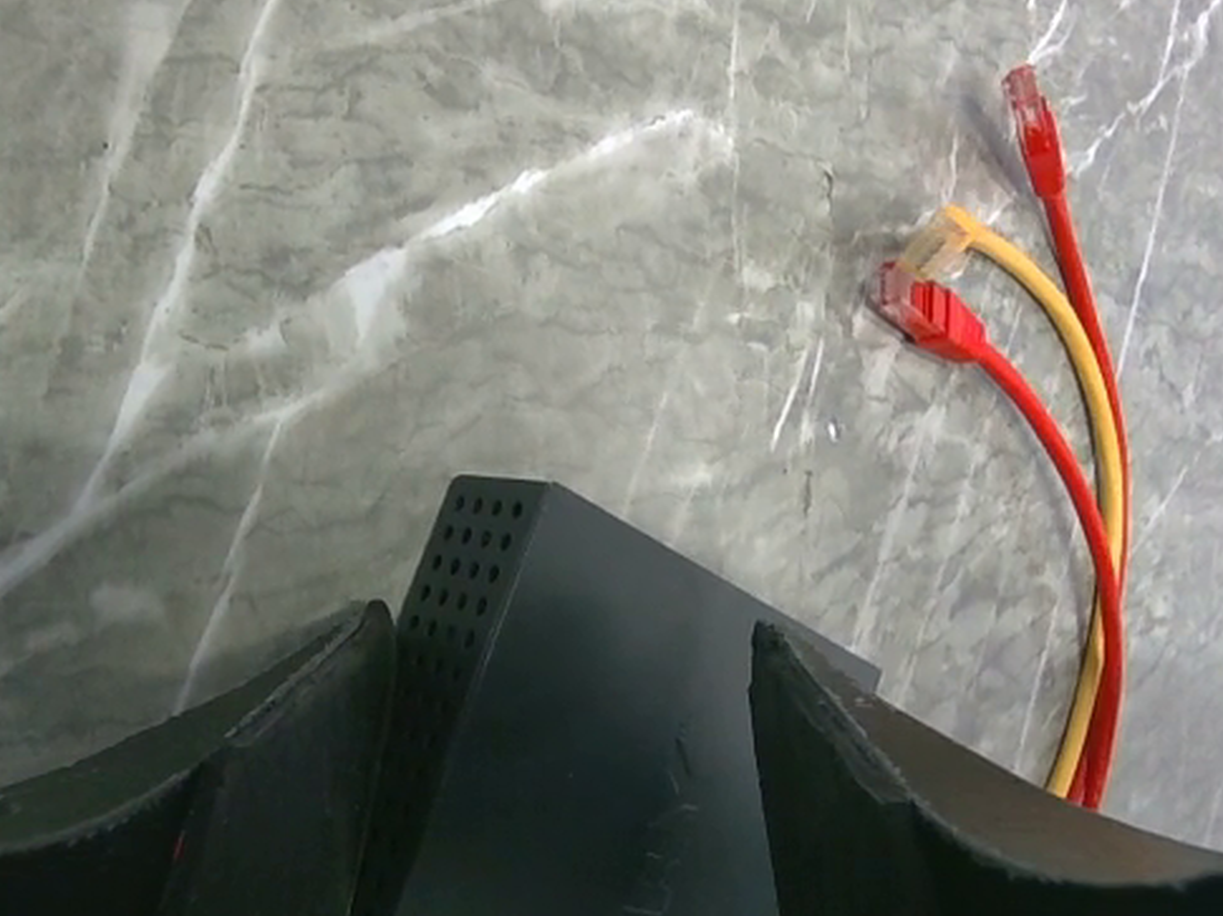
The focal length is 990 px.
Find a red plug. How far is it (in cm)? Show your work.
Pixel: (924, 311)
Opposite edges: (917, 344), (944, 287)
Size in the image = sqrt((944 - 917)^2 + (344 - 287)^2) = 63 px
Real size: about 1.6 cm
Distance = focal length * real size / size in the image = 990 * 1.6 / 63 = 25.1 cm
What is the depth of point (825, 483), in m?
0.231
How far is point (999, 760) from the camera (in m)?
0.303
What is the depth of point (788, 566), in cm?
22.4
